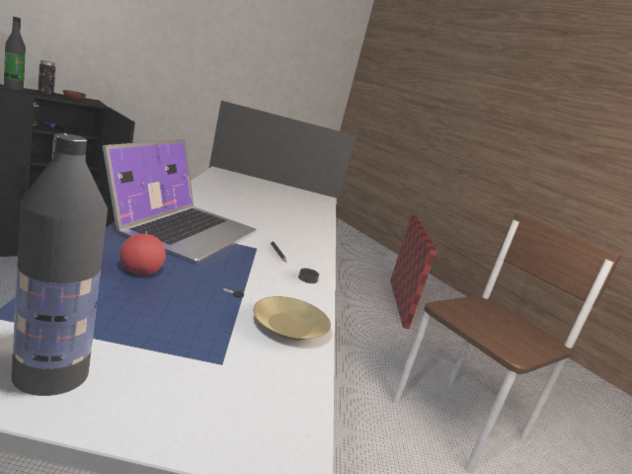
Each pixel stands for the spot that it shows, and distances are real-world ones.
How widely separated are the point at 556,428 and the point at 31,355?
2.20 meters

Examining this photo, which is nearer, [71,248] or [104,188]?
[71,248]

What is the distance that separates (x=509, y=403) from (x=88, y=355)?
207.0 cm

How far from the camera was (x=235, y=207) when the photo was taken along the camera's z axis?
1.47m

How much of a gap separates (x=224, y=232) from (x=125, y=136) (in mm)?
1219

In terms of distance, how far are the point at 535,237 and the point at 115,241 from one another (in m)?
1.58

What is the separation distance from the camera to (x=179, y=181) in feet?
4.20

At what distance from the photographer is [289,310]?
3.025ft

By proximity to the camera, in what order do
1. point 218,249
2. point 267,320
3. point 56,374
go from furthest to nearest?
point 218,249
point 267,320
point 56,374

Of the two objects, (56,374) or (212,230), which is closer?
(56,374)

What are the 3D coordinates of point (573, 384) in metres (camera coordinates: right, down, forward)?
(1.360, 0.781, 2.520)

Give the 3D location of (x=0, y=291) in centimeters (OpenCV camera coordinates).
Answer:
(-133.8, 23.2, 202.0)

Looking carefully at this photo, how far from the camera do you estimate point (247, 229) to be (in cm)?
127.7

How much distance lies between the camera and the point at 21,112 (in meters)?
2.10

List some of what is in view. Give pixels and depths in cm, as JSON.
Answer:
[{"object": "gear", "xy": [308, 276], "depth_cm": 107.5}, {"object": "bottle", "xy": [57, 274], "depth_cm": 52.8}, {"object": "laptop", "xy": [165, 200], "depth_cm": 122.3}, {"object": "plate", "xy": [291, 317], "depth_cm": 90.6}]

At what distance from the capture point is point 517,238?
1963mm

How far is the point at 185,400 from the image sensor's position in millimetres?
632

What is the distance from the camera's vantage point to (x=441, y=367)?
2343 millimetres
